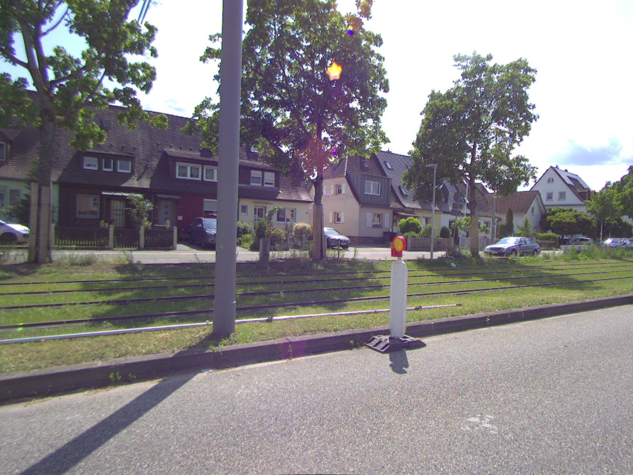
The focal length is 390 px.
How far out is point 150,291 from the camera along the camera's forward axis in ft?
28.5

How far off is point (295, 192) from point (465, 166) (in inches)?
559

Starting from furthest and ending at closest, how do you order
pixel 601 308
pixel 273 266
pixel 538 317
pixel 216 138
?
pixel 273 266
pixel 601 308
pixel 538 317
pixel 216 138

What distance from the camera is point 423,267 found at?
16.5 metres

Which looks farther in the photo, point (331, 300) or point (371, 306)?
point (331, 300)

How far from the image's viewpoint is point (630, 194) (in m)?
42.6

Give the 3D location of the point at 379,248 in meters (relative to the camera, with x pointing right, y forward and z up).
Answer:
(4.52, 27.87, -0.79)

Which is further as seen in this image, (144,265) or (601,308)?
(144,265)

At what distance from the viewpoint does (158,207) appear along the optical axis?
26553 mm

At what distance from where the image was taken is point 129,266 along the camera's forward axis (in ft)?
39.7

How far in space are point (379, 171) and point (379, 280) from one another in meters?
29.6

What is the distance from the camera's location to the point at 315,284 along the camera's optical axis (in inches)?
419

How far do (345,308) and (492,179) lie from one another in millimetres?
20646

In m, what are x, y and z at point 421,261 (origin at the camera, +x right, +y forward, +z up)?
(4.87, 18.01, -1.08)

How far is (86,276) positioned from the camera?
10542mm

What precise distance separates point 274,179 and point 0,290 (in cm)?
2463

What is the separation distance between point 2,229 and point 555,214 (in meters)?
57.9

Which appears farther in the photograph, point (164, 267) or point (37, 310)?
point (164, 267)

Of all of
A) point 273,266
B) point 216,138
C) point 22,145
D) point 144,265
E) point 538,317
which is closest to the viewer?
point 216,138

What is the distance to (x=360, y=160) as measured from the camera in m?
39.5

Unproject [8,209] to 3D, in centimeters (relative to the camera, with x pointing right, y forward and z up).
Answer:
(-1740, 2221, 149)

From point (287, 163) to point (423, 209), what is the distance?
87.9 ft

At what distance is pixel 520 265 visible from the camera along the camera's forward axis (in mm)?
19847
